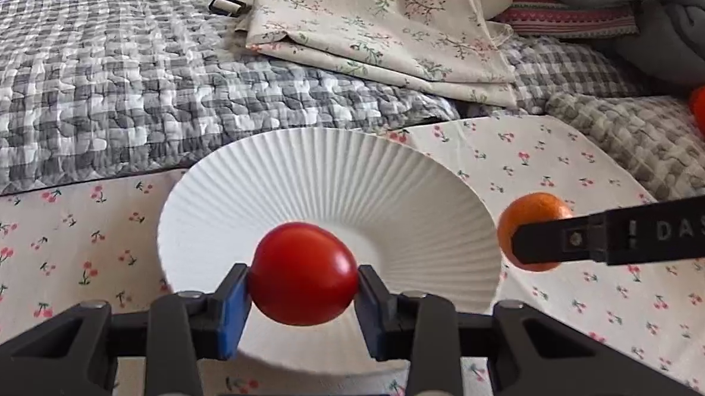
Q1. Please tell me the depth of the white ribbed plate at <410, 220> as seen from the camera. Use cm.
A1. The depth is 30.8 cm.

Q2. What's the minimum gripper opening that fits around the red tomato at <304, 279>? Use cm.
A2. I'd say 3.4 cm.

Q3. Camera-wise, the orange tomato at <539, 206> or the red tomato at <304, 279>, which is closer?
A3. The nearer one is the red tomato.

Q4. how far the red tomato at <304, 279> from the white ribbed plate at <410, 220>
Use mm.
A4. 194 mm

